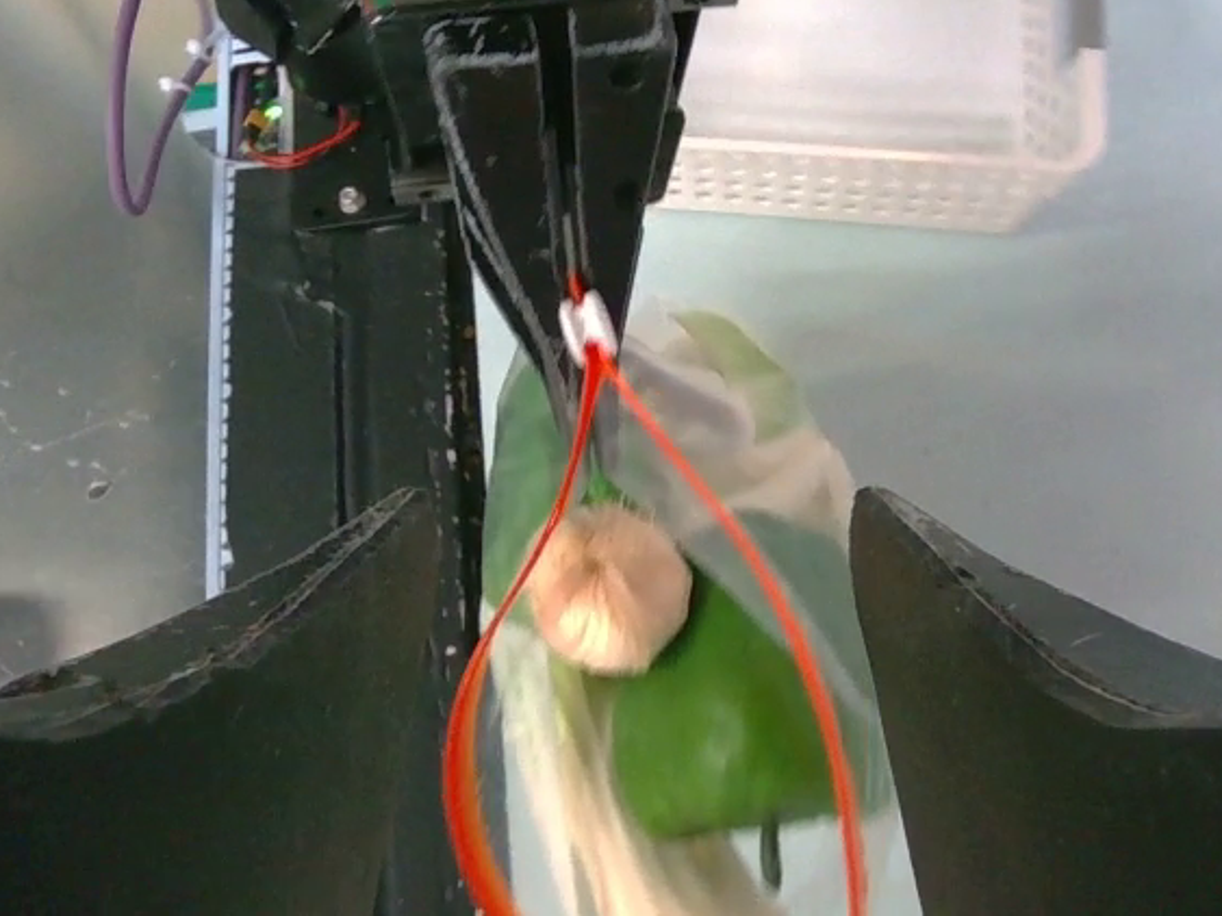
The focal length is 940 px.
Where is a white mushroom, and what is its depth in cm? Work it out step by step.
Pixel: (608, 578)
Edges: (569, 660), (652, 522)
Apparent span = √((652 − 569)² + (660 − 522)²) = 161 px
Real span ≈ 4.2 cm
Distance from the camera = focal length × real span ÷ apparent span = 940 × 4.2 ÷ 161 = 24.5 cm
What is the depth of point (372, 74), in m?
0.500
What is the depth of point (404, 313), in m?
0.497
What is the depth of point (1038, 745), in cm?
7.7
